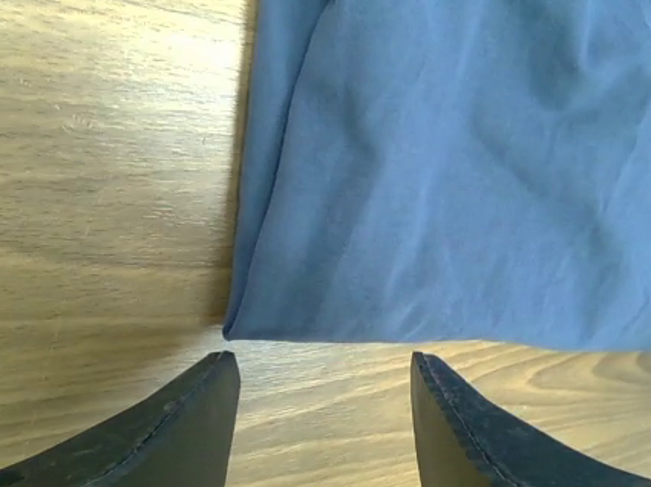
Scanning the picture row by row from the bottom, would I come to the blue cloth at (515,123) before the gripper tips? No
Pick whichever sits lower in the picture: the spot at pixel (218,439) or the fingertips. The spot at pixel (218,439)
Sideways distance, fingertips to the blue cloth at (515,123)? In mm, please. Right by 59 millimetres
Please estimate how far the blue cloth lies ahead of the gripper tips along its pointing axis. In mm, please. 79 millimetres
